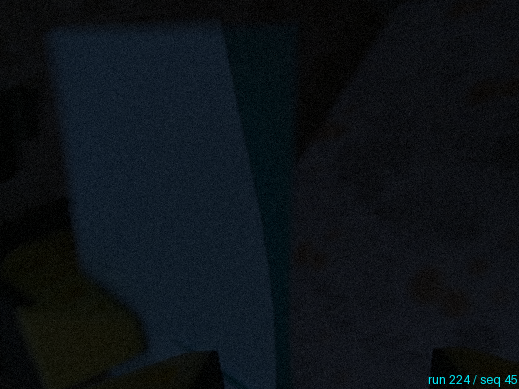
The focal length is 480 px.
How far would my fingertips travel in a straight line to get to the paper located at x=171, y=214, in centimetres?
Estimated at 6.4 cm.

